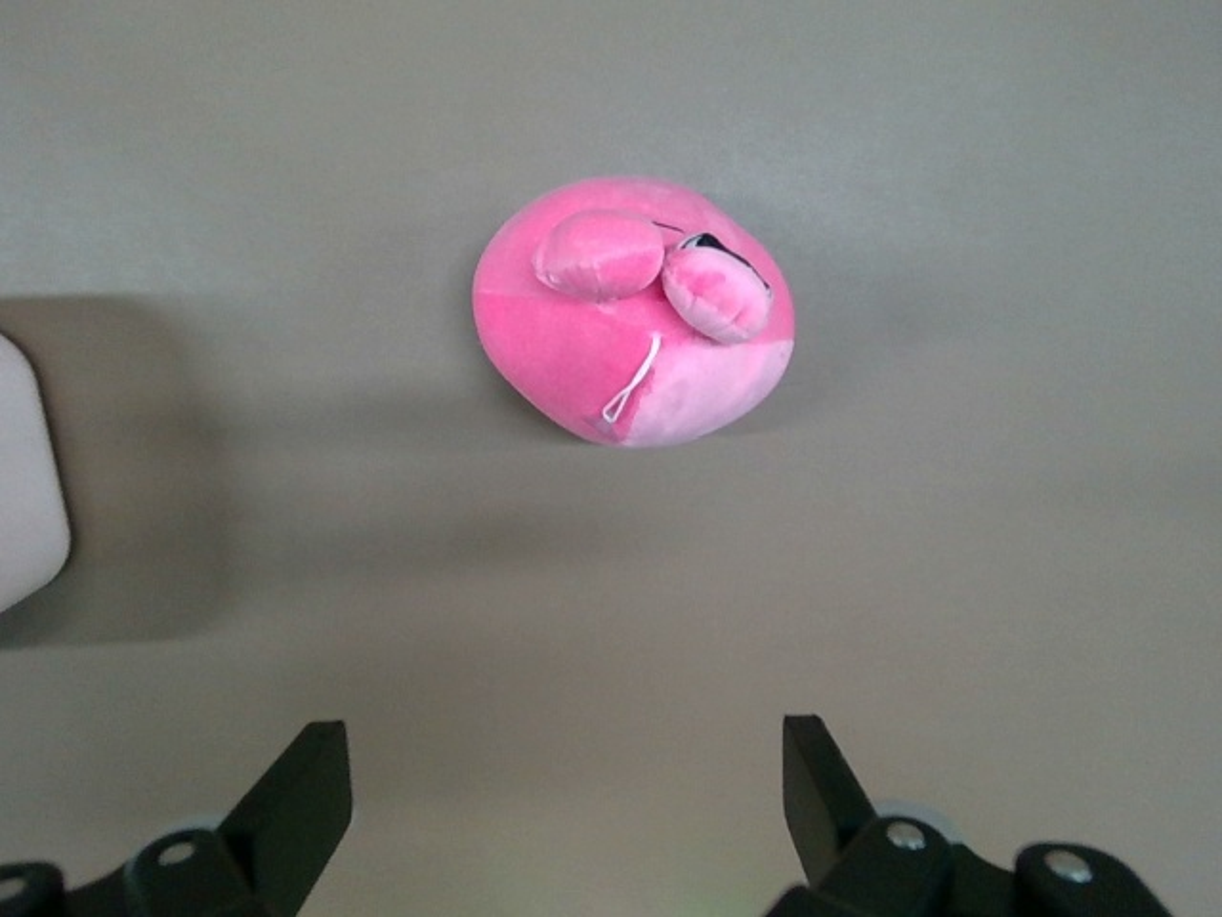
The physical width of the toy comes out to 16 cm.
